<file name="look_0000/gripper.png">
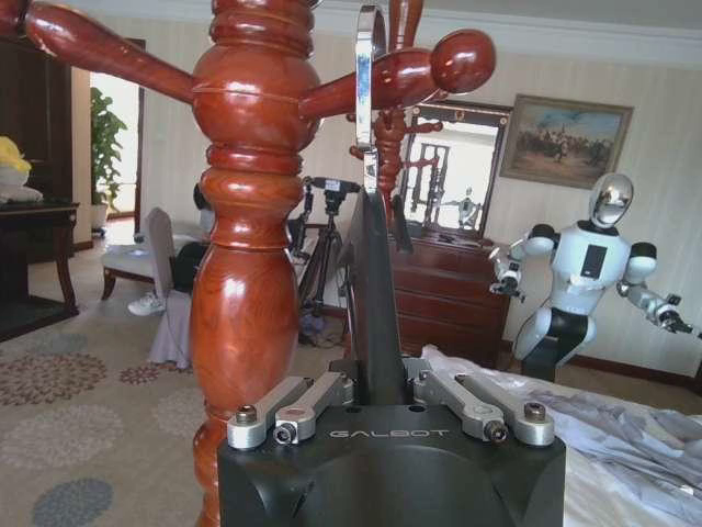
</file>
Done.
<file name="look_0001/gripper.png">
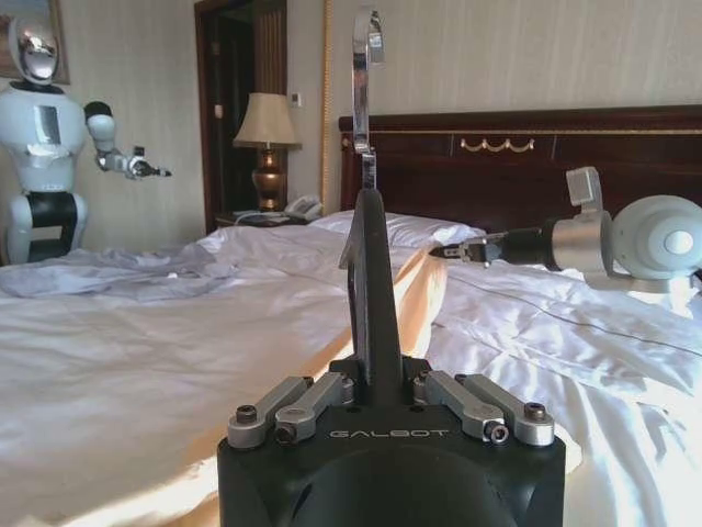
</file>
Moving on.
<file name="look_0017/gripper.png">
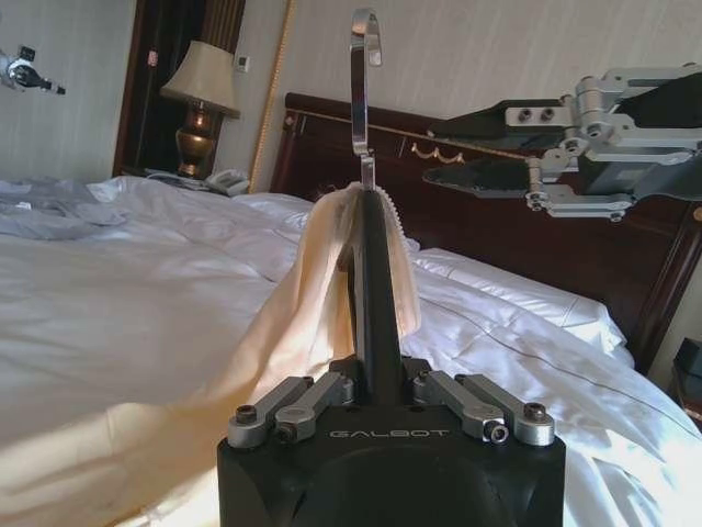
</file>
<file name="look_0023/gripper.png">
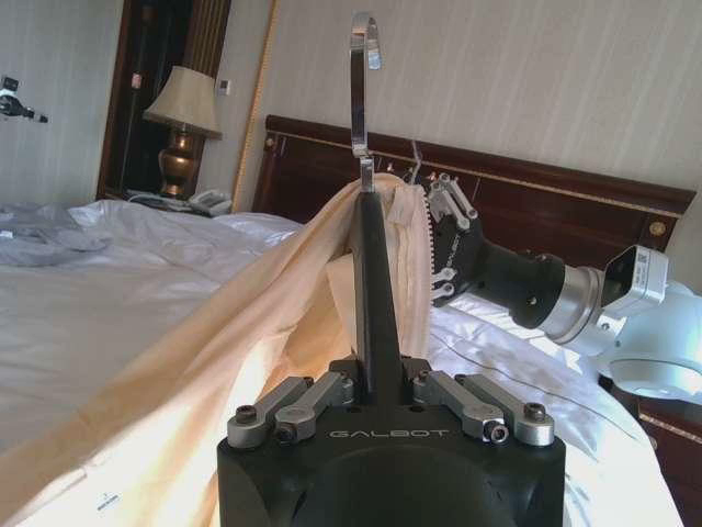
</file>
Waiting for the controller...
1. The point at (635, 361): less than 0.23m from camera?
No
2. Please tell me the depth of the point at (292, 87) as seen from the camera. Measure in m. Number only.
2.36
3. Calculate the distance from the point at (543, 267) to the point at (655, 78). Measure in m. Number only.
1.62
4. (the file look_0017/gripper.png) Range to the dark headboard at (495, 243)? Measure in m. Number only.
1.75
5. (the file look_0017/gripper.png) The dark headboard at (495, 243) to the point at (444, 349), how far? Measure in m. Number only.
1.09
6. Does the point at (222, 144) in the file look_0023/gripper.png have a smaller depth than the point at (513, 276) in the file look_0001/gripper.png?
No
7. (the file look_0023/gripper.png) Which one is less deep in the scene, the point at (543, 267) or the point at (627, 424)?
point at (543, 267)
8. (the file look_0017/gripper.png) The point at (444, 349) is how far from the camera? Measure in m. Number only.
0.77
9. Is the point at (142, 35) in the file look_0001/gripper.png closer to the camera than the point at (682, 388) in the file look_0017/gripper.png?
No
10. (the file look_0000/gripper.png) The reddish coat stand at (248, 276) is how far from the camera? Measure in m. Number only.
0.30
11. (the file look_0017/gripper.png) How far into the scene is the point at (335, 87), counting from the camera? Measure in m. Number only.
2.21
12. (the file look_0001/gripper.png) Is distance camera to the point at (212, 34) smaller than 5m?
Yes
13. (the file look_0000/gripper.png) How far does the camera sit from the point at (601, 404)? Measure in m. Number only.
1.43
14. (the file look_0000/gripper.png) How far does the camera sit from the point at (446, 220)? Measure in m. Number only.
3.45
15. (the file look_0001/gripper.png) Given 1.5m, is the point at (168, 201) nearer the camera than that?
No
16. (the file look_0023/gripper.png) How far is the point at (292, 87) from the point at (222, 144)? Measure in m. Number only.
0.60
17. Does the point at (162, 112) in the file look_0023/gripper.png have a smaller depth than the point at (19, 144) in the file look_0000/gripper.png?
Yes
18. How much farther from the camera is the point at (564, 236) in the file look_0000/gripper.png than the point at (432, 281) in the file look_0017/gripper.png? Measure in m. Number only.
0.77
